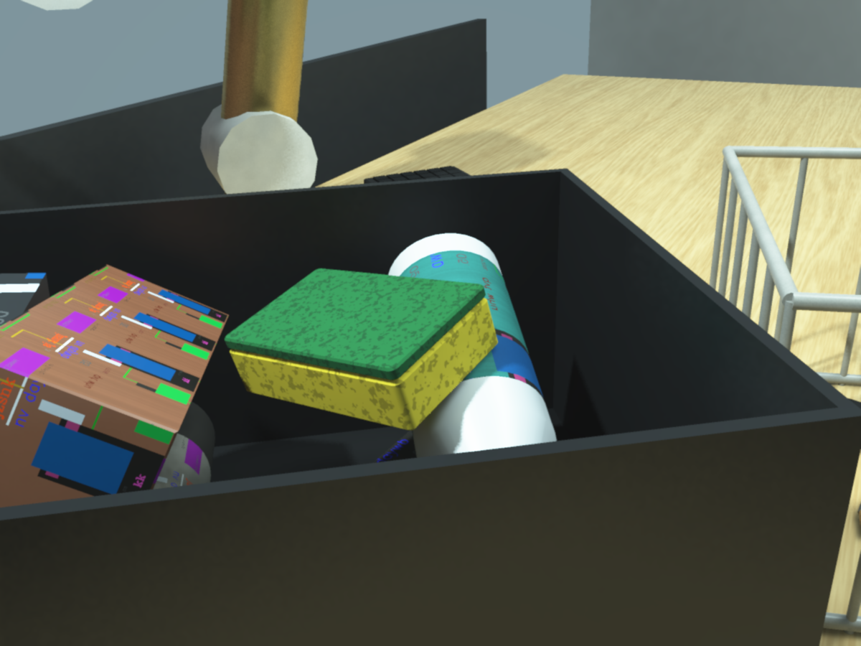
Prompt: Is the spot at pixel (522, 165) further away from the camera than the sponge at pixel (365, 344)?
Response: yes

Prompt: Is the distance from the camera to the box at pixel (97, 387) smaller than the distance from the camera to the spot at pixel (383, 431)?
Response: yes

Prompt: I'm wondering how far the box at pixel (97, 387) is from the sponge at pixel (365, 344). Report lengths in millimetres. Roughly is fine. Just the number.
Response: 113

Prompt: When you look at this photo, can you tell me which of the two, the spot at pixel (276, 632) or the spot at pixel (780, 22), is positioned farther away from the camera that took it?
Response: spot at pixel (780, 22)

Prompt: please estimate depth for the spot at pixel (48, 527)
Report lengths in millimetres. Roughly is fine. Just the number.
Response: 229

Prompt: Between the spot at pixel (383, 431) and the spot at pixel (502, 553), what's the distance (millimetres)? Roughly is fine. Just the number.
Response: 318

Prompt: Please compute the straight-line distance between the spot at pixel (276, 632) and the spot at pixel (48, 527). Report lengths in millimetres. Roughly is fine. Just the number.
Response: 73

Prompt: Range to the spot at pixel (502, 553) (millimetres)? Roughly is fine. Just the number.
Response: 259

